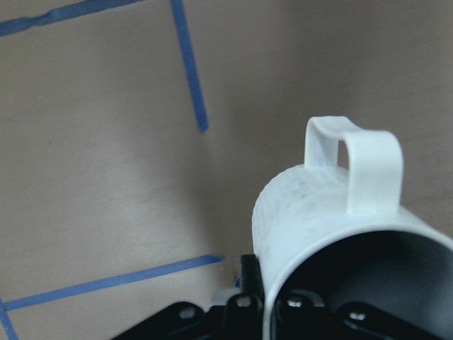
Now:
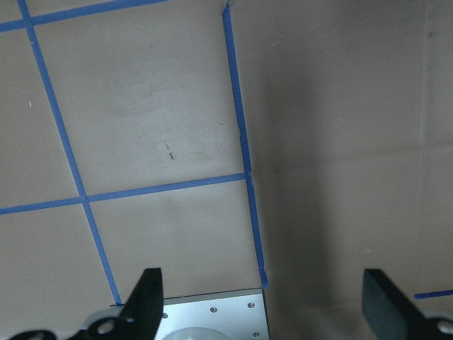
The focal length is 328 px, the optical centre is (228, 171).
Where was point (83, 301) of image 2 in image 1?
out of view
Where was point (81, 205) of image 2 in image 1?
out of view
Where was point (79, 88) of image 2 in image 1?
out of view
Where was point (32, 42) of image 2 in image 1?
out of view
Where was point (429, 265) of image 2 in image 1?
out of view
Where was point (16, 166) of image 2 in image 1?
out of view
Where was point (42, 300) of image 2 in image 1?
out of view
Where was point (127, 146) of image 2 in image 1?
out of view
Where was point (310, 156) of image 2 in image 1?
out of view
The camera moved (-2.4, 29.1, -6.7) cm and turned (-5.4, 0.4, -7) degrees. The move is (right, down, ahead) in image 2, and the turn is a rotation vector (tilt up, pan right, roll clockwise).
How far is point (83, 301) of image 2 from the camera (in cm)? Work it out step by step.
Same point in image 1: out of view, so can't triangulate
Estimated depth ≈ 53.3 cm
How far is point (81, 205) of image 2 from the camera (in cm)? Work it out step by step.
Same point in image 1: out of view, so can't triangulate
Estimated depth ≈ 47.8 cm
